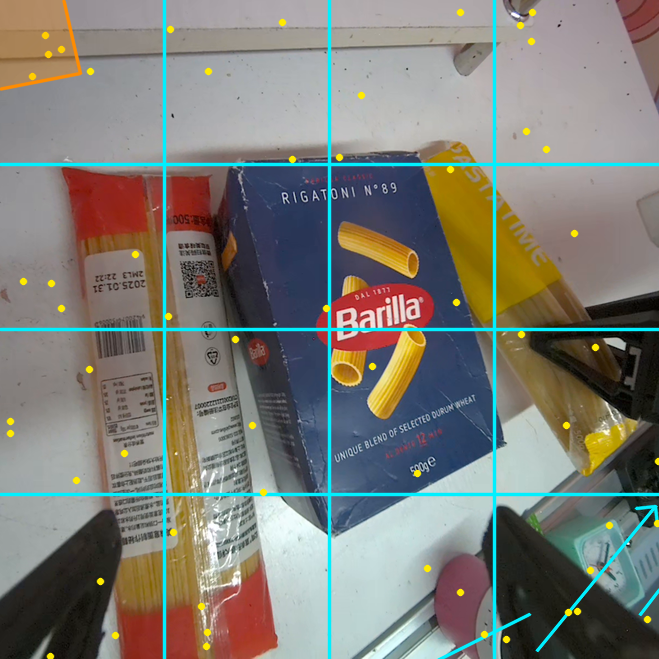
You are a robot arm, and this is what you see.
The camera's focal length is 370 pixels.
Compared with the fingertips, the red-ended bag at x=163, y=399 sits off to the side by 0.078 m to the left.
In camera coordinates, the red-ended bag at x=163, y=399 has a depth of 0.215 m.
